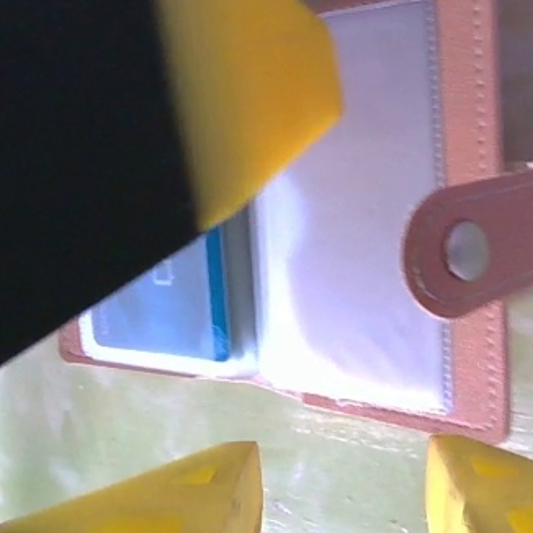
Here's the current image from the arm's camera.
In normalised coordinates running from -1 at the right edge to +1 at the left edge, is the card holder at (353, 214)'s horizontal coordinate positive or negative?

negative

After a vertical flip of this frame, where would the card holder at (353, 214) appear: left or right?

right

Relative to the blue credit card at (172, 313), is steering to the right a move away from or toward it?

away from

